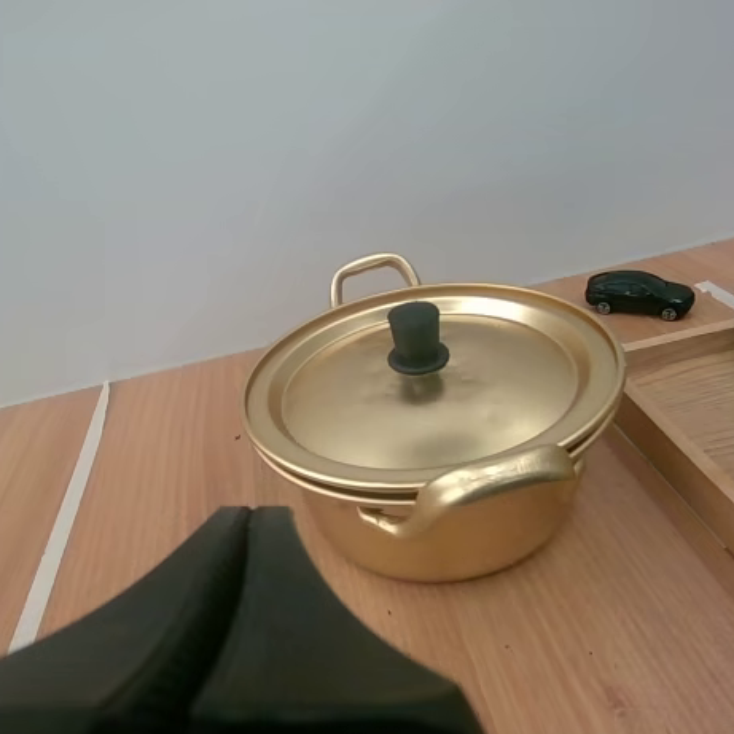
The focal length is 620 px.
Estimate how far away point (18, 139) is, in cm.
40.5
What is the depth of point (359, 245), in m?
0.471
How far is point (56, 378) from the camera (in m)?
0.500
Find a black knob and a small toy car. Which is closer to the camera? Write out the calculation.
Black knob: at (416, 338), depth: about 27.0 cm
Small toy car: at (637, 292), depth: about 41.9 cm
Depths: 27.0 < 41.9
Closer: black knob
